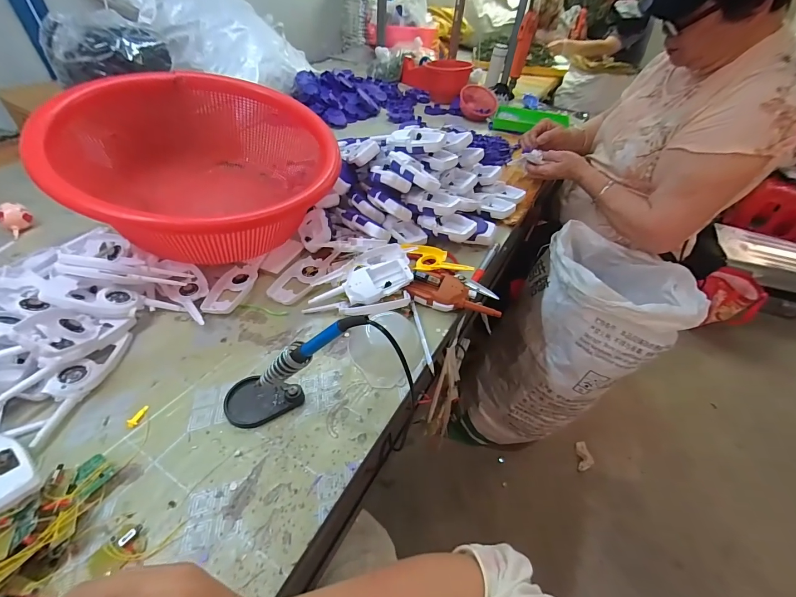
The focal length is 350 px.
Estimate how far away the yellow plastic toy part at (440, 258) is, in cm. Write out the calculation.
Edge pixels: (401, 245), (474, 269)
True size: about 13.8 cm
Size in the image = sqrt((474 - 401)^2 + (269 - 245)^2) = 77 px
Depth = focal length * true size / size in the image = 350 * 13.8 / 77 = 62.7 cm
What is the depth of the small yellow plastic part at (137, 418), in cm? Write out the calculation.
Edge pixels: (126, 427), (149, 406)
True size: about 3.7 cm
Size in the image = sqrt((149 - 126)^2 + (427 - 406)^2) = 31 px
Depth = focal length * true size / size in the image = 350 * 3.7 / 31 = 41.8 cm
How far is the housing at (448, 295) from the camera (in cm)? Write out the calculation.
Edge pixels: (411, 296), (499, 311)
True size: about 14.5 cm
Size in the image = sqrt((499 - 411)^2 + (311 - 296)^2) = 89 px
Depth = focal length * true size / size in the image = 350 * 14.5 / 89 = 57.0 cm
